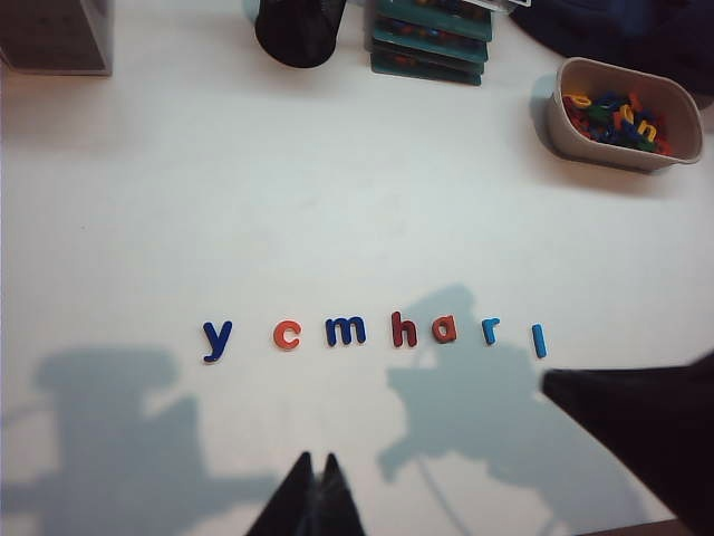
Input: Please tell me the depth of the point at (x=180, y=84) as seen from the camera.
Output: 48.4 centimeters
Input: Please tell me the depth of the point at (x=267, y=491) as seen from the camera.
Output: 38.9 centimeters
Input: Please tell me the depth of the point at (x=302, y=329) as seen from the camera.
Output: 43.7 centimeters
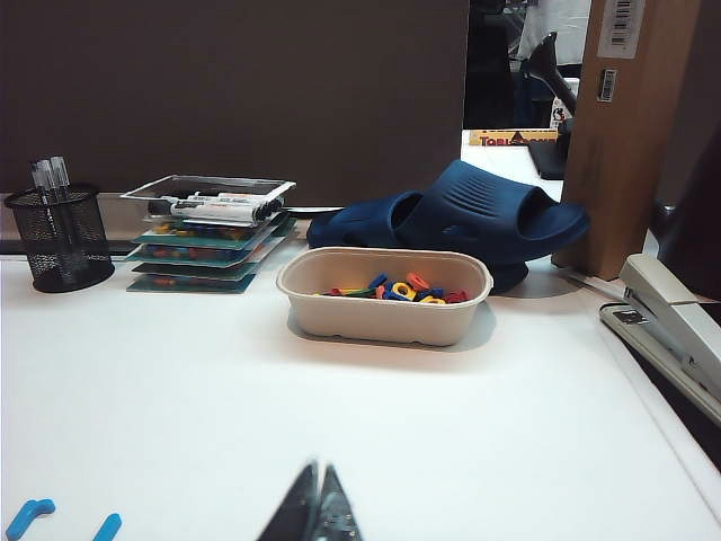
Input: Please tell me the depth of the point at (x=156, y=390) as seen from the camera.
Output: 39.7 centimeters
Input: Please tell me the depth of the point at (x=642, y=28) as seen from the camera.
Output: 44.5 centimeters
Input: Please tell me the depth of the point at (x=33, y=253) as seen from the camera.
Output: 55.5 centimeters
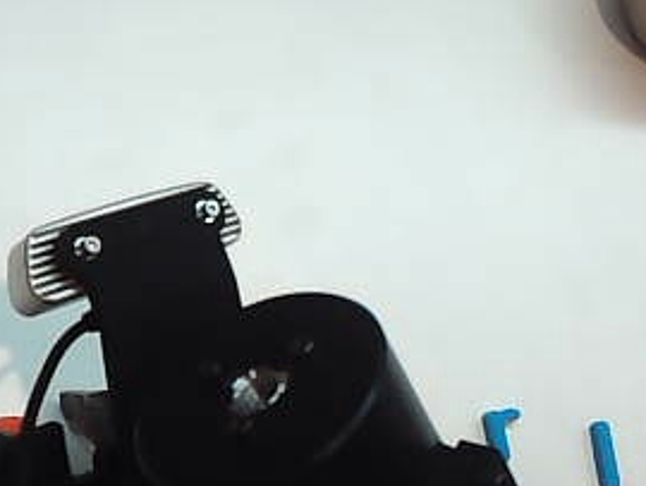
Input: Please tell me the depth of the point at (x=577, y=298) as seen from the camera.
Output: 52.7 centimeters
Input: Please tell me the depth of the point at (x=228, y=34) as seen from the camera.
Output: 51.9 centimeters
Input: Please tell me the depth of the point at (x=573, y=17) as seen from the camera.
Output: 59.2 centimeters
